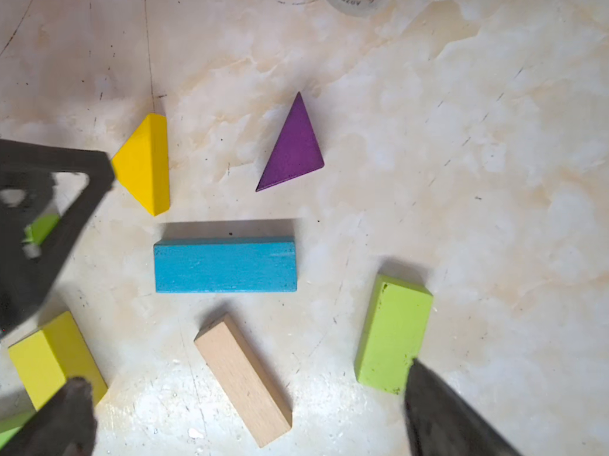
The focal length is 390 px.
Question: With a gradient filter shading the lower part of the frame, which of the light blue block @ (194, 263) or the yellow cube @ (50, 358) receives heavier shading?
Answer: The yellow cube

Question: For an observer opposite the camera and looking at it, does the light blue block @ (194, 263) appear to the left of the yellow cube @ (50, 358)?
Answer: Yes

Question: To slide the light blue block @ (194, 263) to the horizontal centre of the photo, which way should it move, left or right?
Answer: Right

